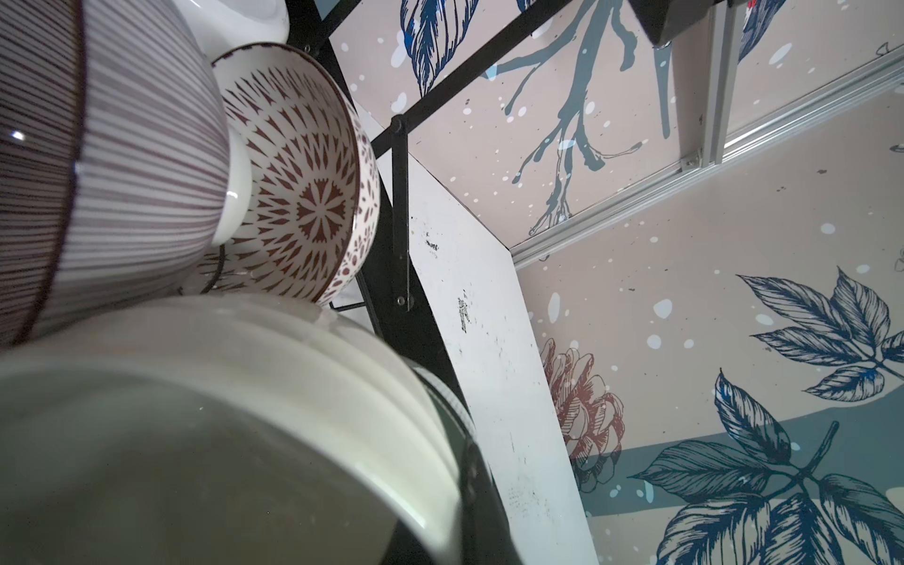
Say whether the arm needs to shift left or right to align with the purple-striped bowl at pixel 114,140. left
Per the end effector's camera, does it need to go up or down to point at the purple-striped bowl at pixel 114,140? up
